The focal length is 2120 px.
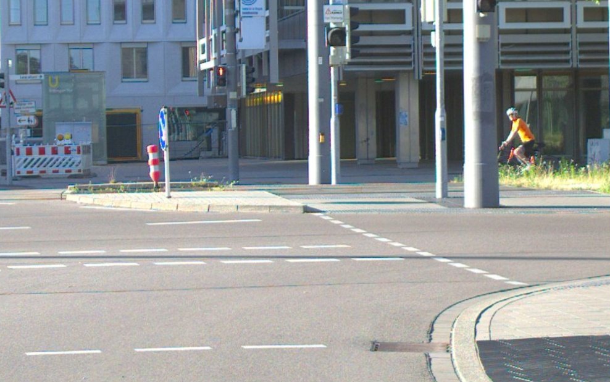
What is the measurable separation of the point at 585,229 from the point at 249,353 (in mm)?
12798

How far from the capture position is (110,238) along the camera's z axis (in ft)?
80.5

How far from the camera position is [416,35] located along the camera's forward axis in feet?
216

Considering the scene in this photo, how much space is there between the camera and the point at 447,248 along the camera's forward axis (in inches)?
907

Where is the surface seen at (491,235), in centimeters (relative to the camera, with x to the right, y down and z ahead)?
(215, 51, 2457)

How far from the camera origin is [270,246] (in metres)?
23.5

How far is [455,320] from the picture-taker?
15.4m

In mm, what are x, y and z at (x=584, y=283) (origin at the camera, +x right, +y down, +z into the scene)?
(2494, 816, 19063)

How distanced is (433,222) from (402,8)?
134 feet

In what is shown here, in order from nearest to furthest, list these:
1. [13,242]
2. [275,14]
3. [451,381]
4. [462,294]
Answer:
[451,381] < [462,294] < [13,242] < [275,14]

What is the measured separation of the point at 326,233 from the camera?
25235mm

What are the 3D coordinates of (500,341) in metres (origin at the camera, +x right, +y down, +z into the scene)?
(1.29, 0.99, 14.09)

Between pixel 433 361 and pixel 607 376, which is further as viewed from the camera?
pixel 433 361

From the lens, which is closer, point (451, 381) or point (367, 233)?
point (451, 381)

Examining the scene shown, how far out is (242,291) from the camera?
18.1m

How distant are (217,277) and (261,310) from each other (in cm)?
353

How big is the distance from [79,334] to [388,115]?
6062cm

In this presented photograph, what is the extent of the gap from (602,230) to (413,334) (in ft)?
37.9

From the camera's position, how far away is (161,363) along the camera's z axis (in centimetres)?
1290

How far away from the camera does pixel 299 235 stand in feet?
81.6

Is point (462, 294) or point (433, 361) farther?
point (462, 294)

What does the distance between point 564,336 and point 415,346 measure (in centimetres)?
111

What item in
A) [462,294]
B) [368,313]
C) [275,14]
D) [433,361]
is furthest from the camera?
[275,14]
